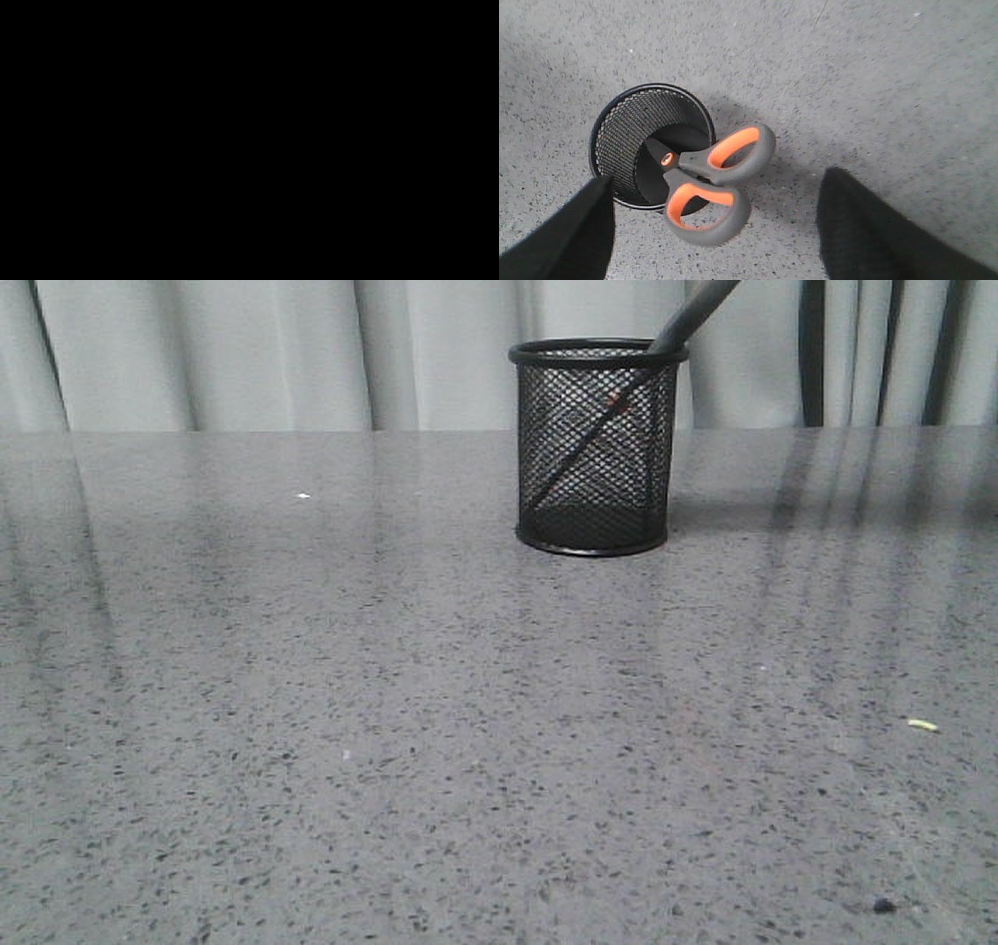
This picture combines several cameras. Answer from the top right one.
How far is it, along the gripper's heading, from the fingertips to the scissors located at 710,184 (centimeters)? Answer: 11.7cm
